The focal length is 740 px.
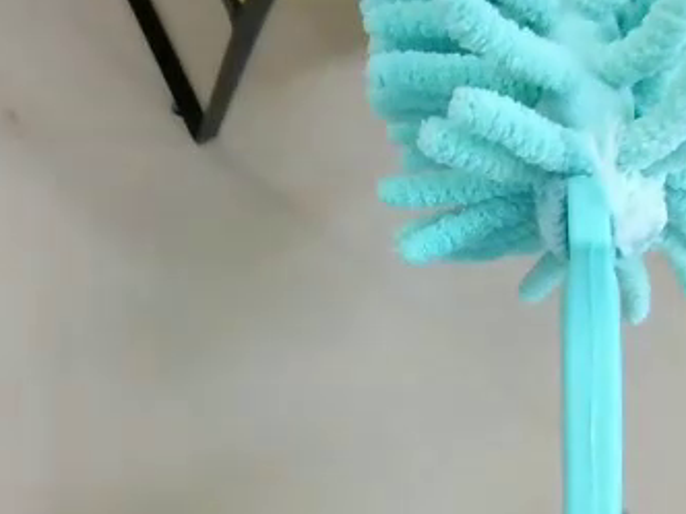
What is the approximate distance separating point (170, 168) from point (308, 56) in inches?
4.60

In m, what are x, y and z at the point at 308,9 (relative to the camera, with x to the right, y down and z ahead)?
(-0.018, -0.154, 0.446)

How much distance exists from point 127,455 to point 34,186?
14.1 cm

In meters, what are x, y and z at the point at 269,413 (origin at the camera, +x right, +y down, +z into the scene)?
(-0.039, 0.084, 0.391)

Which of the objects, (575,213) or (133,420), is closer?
(575,213)

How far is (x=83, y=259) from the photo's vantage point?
0.352 metres

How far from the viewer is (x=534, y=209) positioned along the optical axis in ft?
0.470

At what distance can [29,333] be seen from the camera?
331 mm

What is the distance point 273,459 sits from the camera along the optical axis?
387mm

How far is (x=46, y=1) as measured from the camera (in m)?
0.362

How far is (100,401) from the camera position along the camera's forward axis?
0.343m

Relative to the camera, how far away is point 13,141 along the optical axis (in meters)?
0.342

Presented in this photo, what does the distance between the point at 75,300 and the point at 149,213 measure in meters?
0.060

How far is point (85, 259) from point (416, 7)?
256 mm

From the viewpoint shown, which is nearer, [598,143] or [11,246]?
[598,143]

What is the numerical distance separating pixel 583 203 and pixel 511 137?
0.69 inches

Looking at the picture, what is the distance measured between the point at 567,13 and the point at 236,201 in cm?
28.5

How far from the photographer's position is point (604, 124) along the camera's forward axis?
0.132 m

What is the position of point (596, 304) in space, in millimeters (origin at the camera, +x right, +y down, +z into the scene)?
(43, 7, 122)

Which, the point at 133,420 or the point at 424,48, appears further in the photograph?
the point at 133,420

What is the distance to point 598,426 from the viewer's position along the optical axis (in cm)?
11.5
